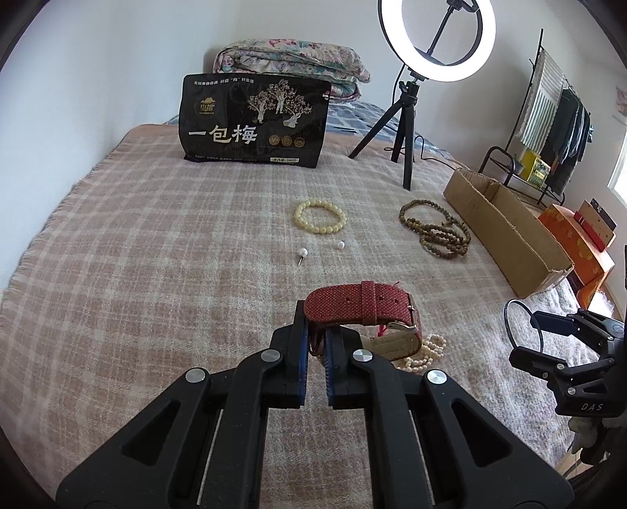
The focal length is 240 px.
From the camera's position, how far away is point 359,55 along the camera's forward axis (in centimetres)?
121.6

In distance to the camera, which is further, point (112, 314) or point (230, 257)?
point (230, 257)

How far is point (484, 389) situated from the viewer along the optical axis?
14.8cm

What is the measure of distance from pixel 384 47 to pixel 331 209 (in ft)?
5.380

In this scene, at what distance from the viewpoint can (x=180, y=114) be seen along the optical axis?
0.961 ft

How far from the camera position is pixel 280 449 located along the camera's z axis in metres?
0.109

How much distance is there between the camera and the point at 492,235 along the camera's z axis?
0.288 meters

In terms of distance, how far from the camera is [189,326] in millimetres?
157

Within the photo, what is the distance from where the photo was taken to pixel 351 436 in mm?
121

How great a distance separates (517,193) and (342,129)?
231.7 cm

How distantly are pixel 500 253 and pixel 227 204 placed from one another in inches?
14.88

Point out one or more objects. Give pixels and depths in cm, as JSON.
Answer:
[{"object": "red watch", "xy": [362, 309], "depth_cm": 8.9}]

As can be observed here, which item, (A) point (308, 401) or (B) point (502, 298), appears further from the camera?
(B) point (502, 298)

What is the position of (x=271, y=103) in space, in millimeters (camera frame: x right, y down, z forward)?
(-64, -217, 316)

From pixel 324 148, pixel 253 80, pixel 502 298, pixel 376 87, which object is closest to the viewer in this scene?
pixel 502 298

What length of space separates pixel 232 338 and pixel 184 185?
22.9 centimetres

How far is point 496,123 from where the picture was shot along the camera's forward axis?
5.055 ft

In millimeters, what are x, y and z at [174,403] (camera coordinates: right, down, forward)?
(-38, 43, 48)
